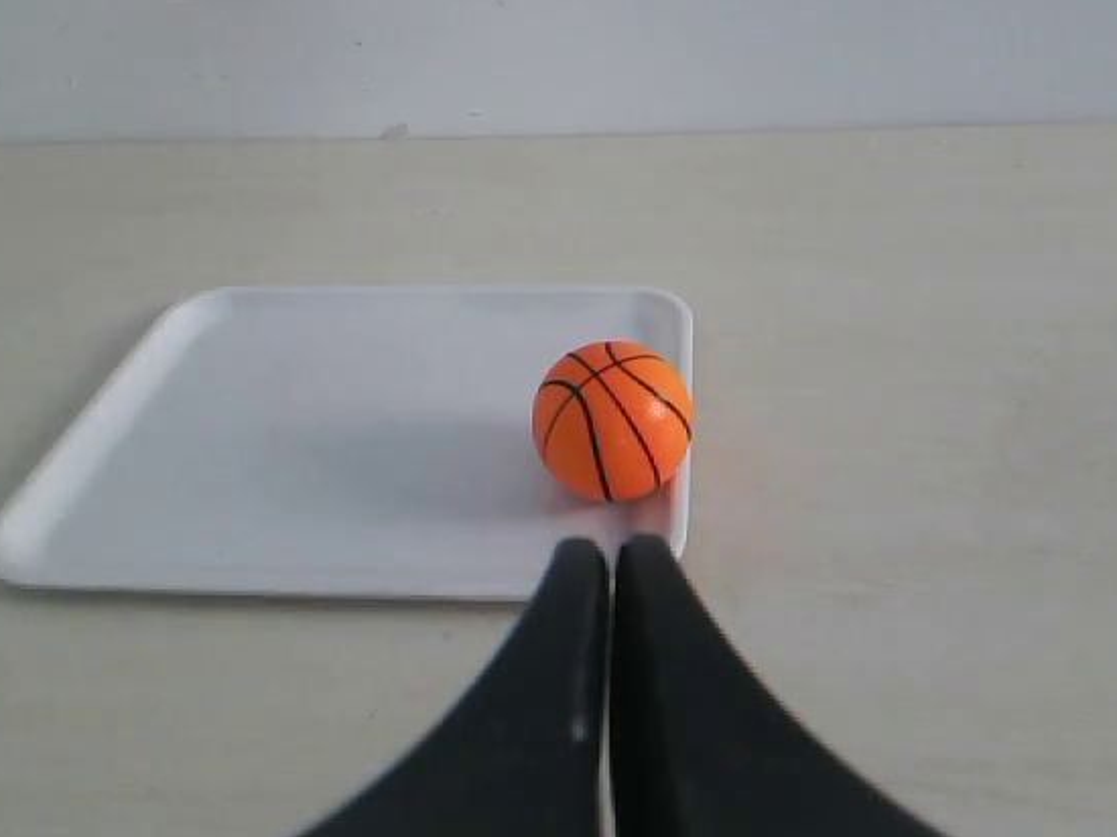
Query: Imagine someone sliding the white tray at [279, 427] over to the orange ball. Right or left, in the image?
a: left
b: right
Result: b
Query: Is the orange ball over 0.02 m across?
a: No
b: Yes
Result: b
